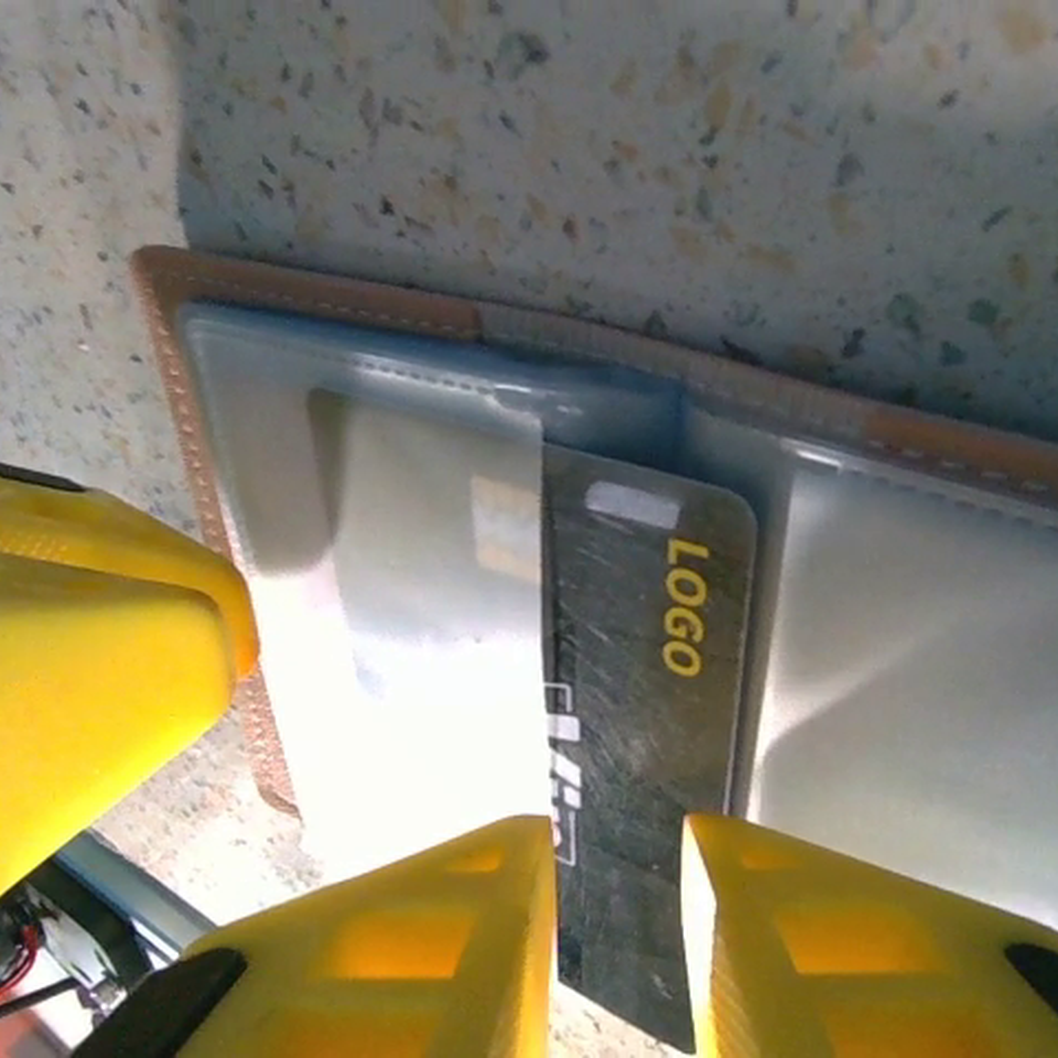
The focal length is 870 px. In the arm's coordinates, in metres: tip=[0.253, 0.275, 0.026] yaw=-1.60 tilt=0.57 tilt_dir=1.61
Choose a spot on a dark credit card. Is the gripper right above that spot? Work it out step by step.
Dark credit card: pixel (642, 662)
Spot straight below the gripper: (662, 801)
Offset right in the picture: about -0.003 m
Offset up in the picture: about 0.019 m
Picture right, in the arm's axes = (cos(yaw), sin(yaw)) = (cos(-1.60), sin(-1.60)) = (-0.029, -1.000)
Picture up, in the arm's axes = (-sin(yaw), cos(yaw)) = (1.000, -0.029)
Move = offset right * picture right + offset up * picture up = -0.003 * (-0.029, -1.000) + 0.019 * (1.000, -0.029) = (0.019, 0.002) m
New position = tip + move = (0.253, 0.275) + (0.019, 0.002) = (0.272, 0.277) m
Length of the move = sqrt(0.019^2 + 0.002^2) = 0.019 m
Lined up (within 0.02 m)? 0.019 < 0.02, so yes
